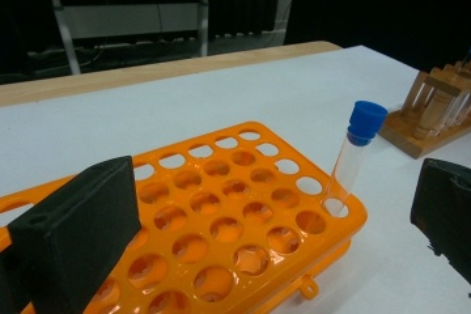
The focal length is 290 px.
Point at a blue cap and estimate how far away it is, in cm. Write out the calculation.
Pixel: (369, 114)
Endpoints: (359, 146), (372, 103)
Size in the image = sqrt((372 - 359)**2 + (146 - 103)**2) = 45 px
Real size ~ 2.2 cm
Depth = focal length * real size / size in the image = 290 * 2.2 / 45 = 14.2 cm
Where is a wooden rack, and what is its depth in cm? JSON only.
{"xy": [431, 122], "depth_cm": 30.6}
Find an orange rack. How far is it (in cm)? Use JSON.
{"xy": [236, 241], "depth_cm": 15.3}
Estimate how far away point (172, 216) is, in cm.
16.5
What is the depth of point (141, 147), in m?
0.276
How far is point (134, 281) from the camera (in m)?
0.133
